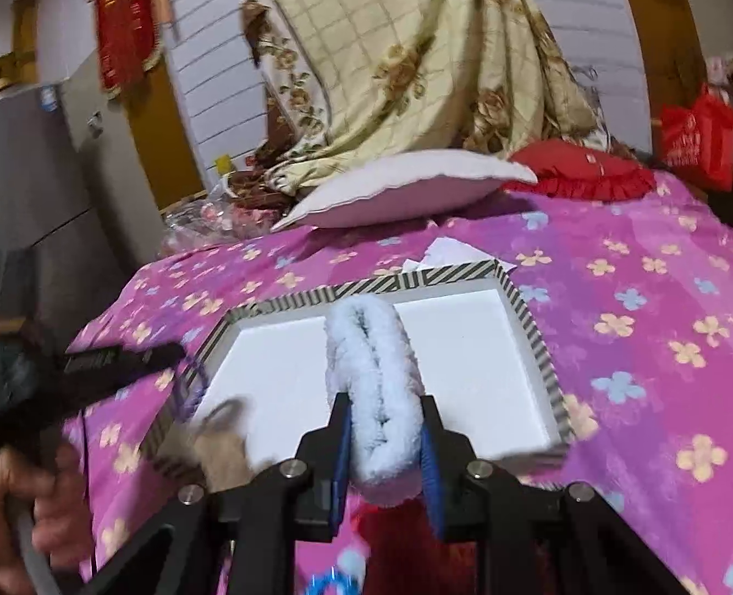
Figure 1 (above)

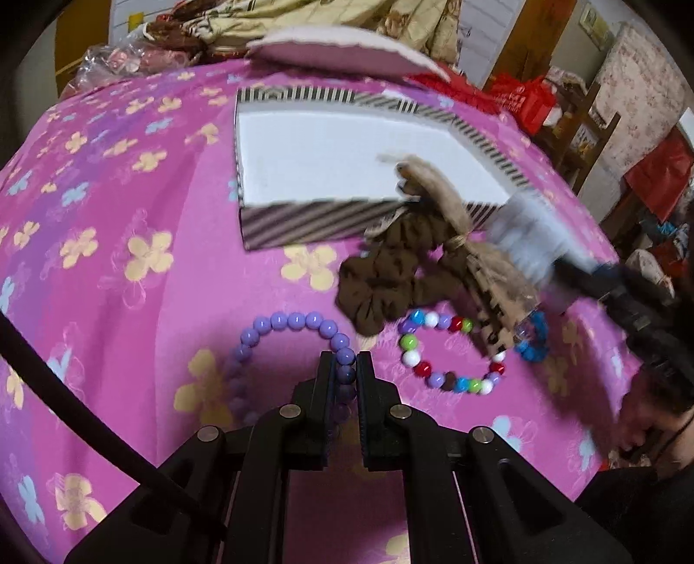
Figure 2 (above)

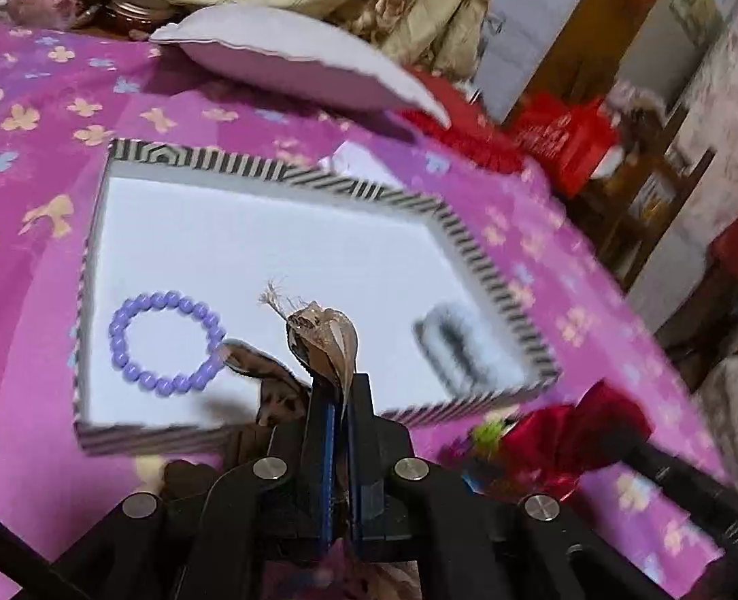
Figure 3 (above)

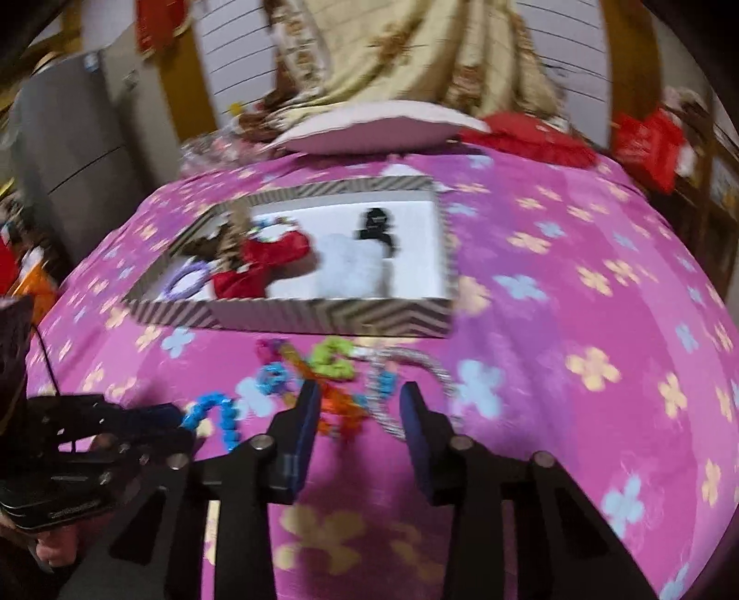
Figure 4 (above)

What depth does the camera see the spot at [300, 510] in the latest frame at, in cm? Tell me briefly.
Estimated at 12.0 centimetres.
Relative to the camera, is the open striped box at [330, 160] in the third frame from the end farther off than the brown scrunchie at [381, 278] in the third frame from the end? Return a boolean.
true
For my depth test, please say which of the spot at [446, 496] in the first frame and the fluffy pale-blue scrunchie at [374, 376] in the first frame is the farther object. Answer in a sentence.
The fluffy pale-blue scrunchie at [374, 376] in the first frame is deeper.
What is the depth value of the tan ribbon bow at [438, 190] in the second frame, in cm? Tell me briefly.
I'd say 12.6 centimetres.
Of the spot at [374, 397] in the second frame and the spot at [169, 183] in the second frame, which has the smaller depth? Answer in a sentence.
The spot at [374, 397] in the second frame is the nearer one.
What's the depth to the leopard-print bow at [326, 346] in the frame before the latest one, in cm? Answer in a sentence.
The leopard-print bow at [326, 346] in the frame before the latest one sits about 11.1 centimetres away.
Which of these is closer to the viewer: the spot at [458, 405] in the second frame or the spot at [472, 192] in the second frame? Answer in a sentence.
It looks like the spot at [458, 405] in the second frame is nearer.
